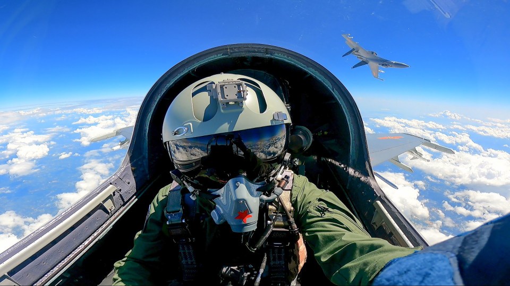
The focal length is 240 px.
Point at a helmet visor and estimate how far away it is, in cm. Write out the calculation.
Location: (234, 140)
Edge pixels: (169, 153), (287, 137)
Size in the image = √((287 − 169)² + (153 − 137)²) = 119 px
Physical size ≈ 23.7 cm
Distance from the camera = focal length × physical size ÷ size in the image = 240 × 23.7 ÷ 119 = 47.8 cm
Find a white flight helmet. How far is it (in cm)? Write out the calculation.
Location: (226, 127)
Edge pixels: (162, 128), (289, 125)
Size in the image = √((289 − 162)² + (128 − 125)²) = 127 px
Physical size ≈ 25.2 cm
Distance from the camera = focal length × physical size ÷ size in the image = 240 × 25.2 ÷ 127 = 47.6 cm
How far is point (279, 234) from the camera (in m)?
0.497
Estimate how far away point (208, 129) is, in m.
0.468
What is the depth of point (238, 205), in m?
0.455
